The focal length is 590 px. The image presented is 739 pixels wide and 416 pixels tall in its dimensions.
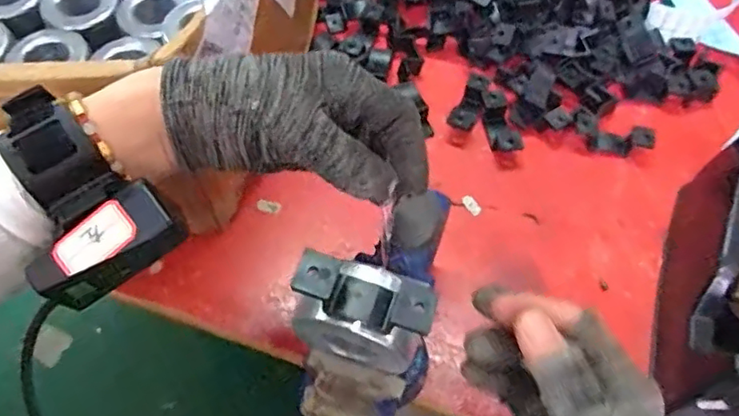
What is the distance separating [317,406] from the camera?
30.8cm

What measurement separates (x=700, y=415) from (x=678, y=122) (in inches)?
10.84

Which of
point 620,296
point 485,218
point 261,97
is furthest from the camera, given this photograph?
point 485,218

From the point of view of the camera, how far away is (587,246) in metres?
0.461

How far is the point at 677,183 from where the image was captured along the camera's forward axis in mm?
485

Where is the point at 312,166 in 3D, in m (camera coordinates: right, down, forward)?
(-0.027, -0.020, 0.283)

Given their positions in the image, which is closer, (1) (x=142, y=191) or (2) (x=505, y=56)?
(1) (x=142, y=191)

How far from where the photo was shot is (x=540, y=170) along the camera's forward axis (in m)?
0.497

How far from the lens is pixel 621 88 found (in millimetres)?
530

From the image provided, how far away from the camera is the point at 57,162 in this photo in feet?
0.909

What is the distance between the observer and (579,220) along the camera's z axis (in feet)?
1.552

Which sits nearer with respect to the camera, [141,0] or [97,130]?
[97,130]

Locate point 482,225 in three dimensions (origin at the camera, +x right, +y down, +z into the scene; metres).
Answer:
(0.091, 0.014, 0.475)

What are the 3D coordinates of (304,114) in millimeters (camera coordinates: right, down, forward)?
(-31, -44, 277)

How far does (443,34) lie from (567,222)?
0.706ft

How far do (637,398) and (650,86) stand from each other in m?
0.348

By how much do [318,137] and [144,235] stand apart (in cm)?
9.3

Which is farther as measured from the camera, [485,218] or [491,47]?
[491,47]

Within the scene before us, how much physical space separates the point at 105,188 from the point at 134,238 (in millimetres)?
35

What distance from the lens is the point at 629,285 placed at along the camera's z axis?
440 mm

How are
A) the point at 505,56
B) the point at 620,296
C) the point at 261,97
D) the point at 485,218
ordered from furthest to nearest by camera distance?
the point at 505,56 > the point at 485,218 > the point at 620,296 > the point at 261,97

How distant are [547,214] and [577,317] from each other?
0.202 meters

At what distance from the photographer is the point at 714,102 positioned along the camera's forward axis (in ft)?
1.754
